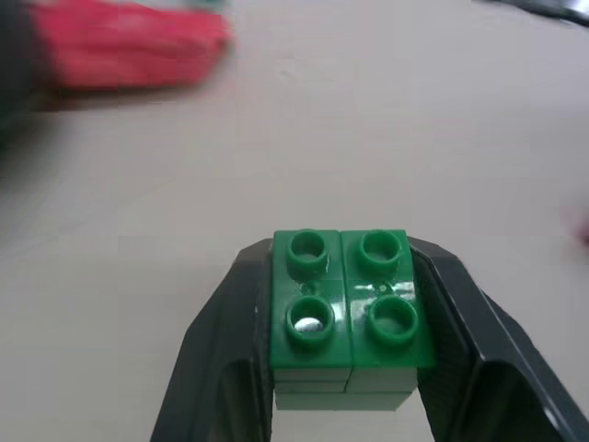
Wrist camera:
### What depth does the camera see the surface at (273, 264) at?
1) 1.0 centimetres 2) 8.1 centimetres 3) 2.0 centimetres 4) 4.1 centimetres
2)

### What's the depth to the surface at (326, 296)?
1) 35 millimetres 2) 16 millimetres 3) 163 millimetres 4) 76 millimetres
4)

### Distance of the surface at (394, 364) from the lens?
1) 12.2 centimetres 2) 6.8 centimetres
2)

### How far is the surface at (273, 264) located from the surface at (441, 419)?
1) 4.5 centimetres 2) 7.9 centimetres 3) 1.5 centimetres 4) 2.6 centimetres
1)

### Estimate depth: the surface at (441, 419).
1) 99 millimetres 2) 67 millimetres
2)

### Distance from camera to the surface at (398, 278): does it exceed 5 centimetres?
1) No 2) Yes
2)

